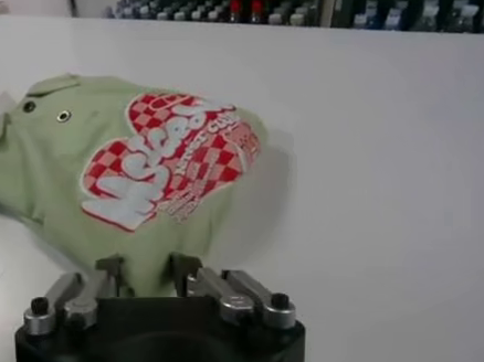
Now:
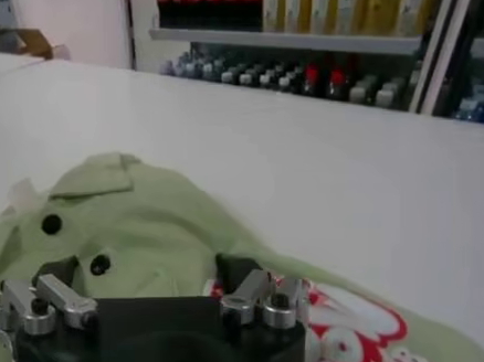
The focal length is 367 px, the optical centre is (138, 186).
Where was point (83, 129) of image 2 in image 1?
[37, 68]
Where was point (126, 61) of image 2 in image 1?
[67, 10]
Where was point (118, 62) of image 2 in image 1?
[60, 12]
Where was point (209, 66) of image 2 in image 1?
[145, 8]
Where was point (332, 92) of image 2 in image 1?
[254, 20]
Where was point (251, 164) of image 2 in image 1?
[163, 74]
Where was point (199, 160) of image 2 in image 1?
[127, 76]
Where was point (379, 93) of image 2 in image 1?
[292, 16]
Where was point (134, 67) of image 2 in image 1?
[75, 15]
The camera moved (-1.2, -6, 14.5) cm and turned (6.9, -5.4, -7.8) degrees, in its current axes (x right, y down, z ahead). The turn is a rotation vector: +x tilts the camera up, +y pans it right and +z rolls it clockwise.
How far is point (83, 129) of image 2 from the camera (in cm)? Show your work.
In image 1: (37, 68)
Lens distortion: small
With the camera's turn undone = (37, 68) rotated by (-6.9, 5.4, 7.8) degrees = (89, 107)
Disparity in y = 107 − 129 = -22 px
Pixels from centre = 107 − 186 = -79 px
Depth = (focal length × move down − pixels from centre × move ahead) ÷ disparity = (367 × (-6) − (-79) × 14.5) ÷ (-22) = (-2202 − (-1145.5)) ÷ (-22) = -1056.5 ÷ (-22) = 48.0 cm
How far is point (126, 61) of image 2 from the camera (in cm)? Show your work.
In image 1: (67, 10)
Lens distortion: small
With the camera's turn undone = (67, 10) rotated by (-6.9, 5.4, 7.8) degrees = (125, 58)
Disparity in y = 58 − 61 = -3 px, too small to triangulate
Estimated depth ≈ 239.2 cm
